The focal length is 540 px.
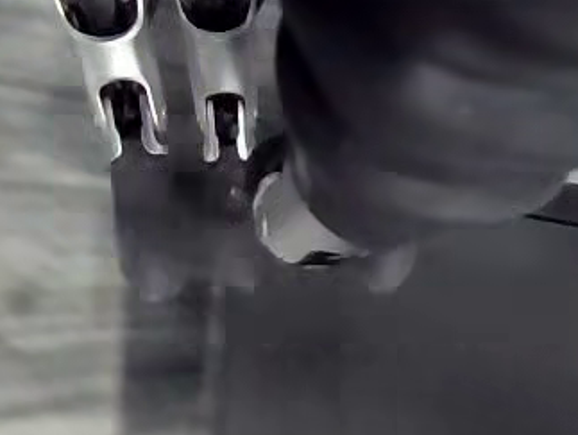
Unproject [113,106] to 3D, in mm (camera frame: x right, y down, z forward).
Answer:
(-40, -25, 125)

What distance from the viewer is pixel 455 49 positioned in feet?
0.186

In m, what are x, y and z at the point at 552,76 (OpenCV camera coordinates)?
(0.028, -0.015, 0.058)

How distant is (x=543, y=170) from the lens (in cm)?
7.3

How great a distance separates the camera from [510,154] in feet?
0.228

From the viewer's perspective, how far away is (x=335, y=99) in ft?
0.234

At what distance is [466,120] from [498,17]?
0.048ft

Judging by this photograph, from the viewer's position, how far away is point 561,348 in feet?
0.700

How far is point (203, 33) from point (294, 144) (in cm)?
3.9

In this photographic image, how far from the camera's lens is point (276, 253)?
0.399 feet

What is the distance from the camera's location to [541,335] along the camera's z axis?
0.220 meters

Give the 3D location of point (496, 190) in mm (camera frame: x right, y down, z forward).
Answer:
(29, -4, 77)

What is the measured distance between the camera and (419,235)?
9.0 centimetres

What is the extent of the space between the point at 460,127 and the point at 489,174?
11 mm

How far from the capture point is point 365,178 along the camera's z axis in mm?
80
